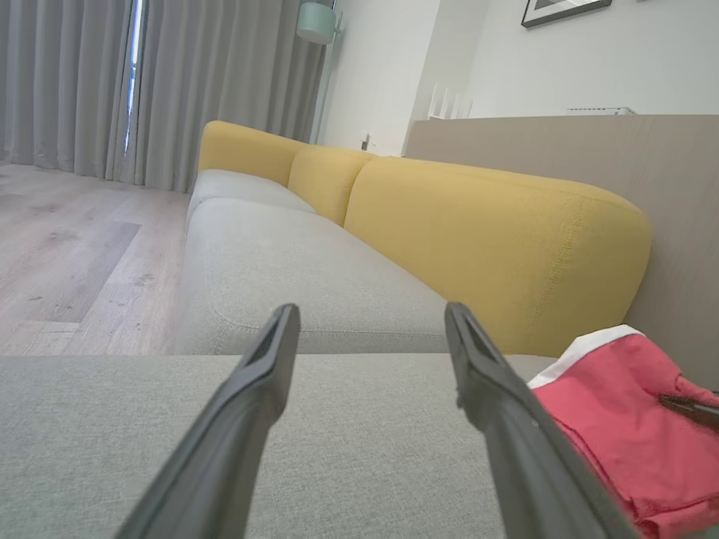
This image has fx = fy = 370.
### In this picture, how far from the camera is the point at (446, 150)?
It's roughly 159.5 centimeters from the lens.

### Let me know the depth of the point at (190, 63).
About 302.6 centimeters.

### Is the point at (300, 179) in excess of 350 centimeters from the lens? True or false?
False

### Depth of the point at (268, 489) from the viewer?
It's 22.2 centimeters away.

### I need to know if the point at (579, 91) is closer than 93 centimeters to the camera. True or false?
False

